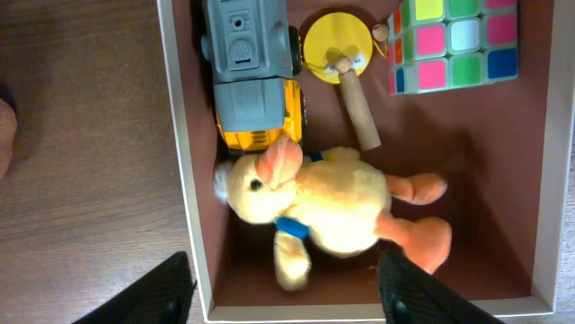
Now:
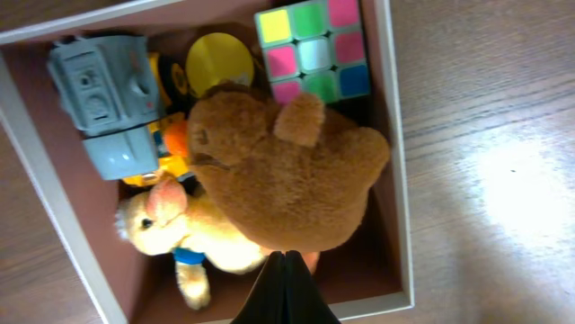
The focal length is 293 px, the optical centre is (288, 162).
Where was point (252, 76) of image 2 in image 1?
[369, 59]
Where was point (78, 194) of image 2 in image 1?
[194, 136]
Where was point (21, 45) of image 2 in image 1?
out of view
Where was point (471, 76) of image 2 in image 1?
out of view
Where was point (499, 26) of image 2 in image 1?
out of view
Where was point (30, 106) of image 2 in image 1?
[180, 34]
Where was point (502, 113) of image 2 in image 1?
out of view
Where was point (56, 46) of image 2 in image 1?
out of view
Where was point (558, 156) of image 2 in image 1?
out of view
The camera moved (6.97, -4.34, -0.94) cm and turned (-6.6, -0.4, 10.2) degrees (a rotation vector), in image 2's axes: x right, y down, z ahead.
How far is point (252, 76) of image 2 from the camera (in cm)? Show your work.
Match in image 1: (369, 59)
Lens distortion: small
Without the rotation = (369, 59) rotated by (6.6, 0.4, -10.2) degrees = (352, 5)
Disparity in x = 352 - 252 = 100 px
Pixels from centre = 352 - 288 = 64 px
Depth = (focal length * move right - pixels from centre * move ahead) / disparity = (293 * 6.97 - 64 * (-0.94)) / 100 = (2042.21 - (-60.16)) / 100 = 2102.37 / 100 = 21.0 cm
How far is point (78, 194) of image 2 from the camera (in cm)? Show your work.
Match in image 1: (194, 136)
Lens distortion: small
Without the rotation = (194, 136) rotated by (6.6, 0.4, -10.2) degrees = (189, 119)
Disparity in x = 189 - 78 = 111 px
Pixels from centre = 189 - 288 = -99 px
Depth = (focal length * move right - pixels from centre * move ahead) / disparity = (293 * 6.97 - (-99) * (-0.94)) / 111 = (2042.21 - 93.06) / 111 = 1949.15 / 111 = 17.6 cm
